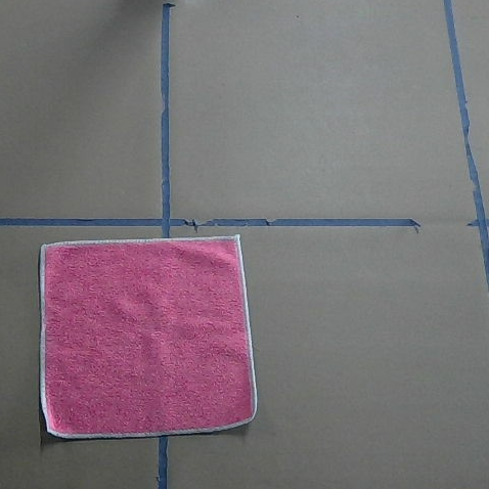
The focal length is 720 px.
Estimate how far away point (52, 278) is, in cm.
86.7
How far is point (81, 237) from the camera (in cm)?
88.8
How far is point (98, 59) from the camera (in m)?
0.987
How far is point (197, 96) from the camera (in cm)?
96.9
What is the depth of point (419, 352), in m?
0.840
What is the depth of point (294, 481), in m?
0.789
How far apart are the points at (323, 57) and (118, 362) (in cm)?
51.4
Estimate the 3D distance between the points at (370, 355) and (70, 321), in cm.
35.6
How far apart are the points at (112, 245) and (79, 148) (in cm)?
14.8
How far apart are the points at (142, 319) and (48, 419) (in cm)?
15.9
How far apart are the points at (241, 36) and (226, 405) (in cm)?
52.5
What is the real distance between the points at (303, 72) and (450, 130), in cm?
21.1
